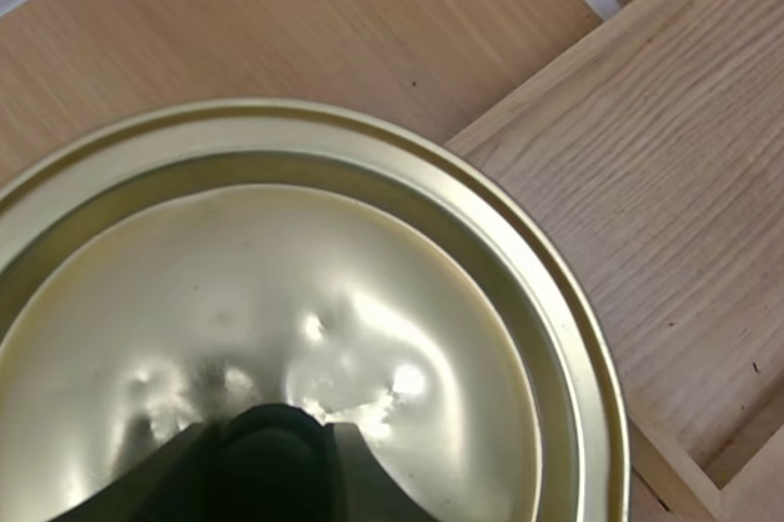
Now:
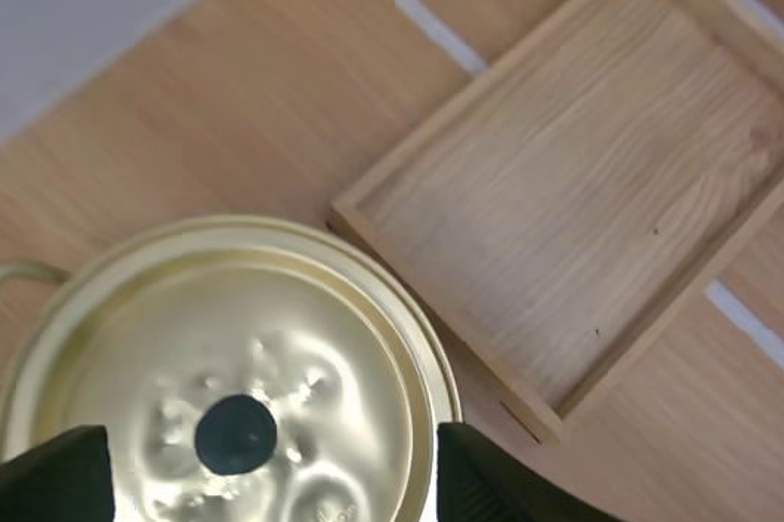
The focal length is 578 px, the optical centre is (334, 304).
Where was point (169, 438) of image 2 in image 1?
hidden
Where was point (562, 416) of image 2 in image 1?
[720, 484]
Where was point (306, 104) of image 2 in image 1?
[383, 28]
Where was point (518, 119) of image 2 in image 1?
[661, 74]
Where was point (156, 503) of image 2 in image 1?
out of view
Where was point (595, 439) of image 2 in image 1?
[742, 511]
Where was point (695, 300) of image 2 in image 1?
out of view
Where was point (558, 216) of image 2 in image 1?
[708, 208]
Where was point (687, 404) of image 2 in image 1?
out of view
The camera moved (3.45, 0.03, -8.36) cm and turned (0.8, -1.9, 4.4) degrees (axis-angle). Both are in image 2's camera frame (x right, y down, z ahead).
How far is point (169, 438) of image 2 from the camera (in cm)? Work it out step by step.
Same point in image 1: hidden, so can't triangulate
Depth ≈ 20.6 cm
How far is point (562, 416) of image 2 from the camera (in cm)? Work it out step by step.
Same point in image 1: (720, 484)
Lens distortion: small
Without the rotation = (720, 484) rotated by (-0.8, 1.9, -4.4) degrees = (764, 465)
Disparity in x = 764 - 562 = 202 px
Pixels from centre = 764 - 334 = 430 px
Depth = (focal length · move right - pixels from centre · move ahead) / disparity = (578 · 3.45 - 430 · (-8.36)) / 202 = (1994.1 - (-3594.8)) / 202 = 5588.9 / 202 = 27.7 cm
